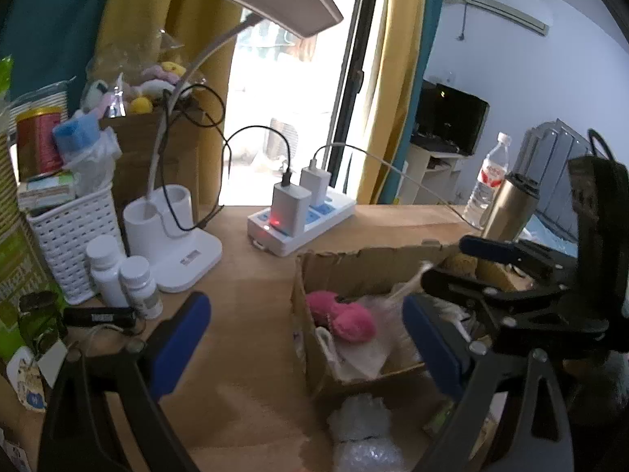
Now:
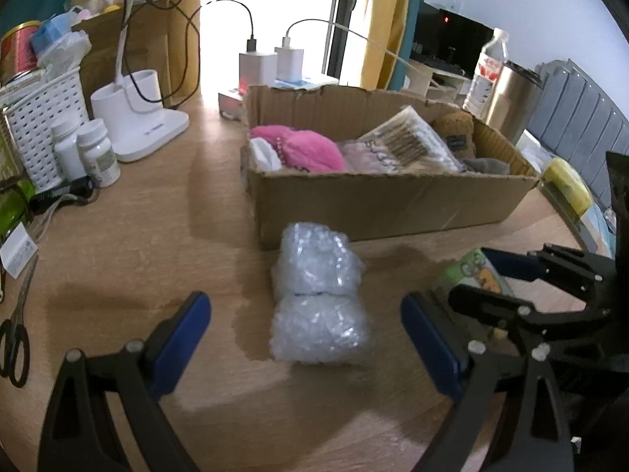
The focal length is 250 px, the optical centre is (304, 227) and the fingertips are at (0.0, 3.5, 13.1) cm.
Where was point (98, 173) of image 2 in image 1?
[143, 309]
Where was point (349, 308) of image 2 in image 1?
[386, 445]
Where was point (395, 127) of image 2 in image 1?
[417, 288]
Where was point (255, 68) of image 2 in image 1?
[291, 210]
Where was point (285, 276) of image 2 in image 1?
[346, 432]
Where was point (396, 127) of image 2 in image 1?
[417, 288]
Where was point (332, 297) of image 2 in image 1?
[375, 439]
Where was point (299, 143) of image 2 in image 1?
[348, 325]
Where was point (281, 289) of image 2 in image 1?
[340, 437]
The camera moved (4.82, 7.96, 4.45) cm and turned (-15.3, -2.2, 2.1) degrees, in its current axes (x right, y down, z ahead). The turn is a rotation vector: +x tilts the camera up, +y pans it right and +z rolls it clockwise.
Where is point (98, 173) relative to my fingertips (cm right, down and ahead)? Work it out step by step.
Match in image 1: (143, 309)
Lens distortion: too large to triangulate
Depth by eye ≈ 16.9 cm
Right of the camera ≈ -19.2 cm
Down from the camera ≈ -5.0 cm
From the fingertips = (right, down, depth) − fingertips = (-19.2, -5.0, 16.9) − (0.0, 3.5, 13.1) = (-19.2, -8.5, 3.8) cm
Would the fingertips close on that exact spot? no
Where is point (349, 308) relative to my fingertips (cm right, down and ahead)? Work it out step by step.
Match in image 1: (386, 445)
Lens distortion: too large to triangulate
Depth by eye ≈ 11.1 cm
Right of the camera ≈ 2.1 cm
Down from the camera ≈ 3.8 cm
From the fingertips = (right, down, depth) − fingertips = (2.1, 3.8, 11.1) − (0.0, 3.5, 13.1) = (2.1, 0.3, -2.0) cm
Would the fingertips close on that exact spot? maybe
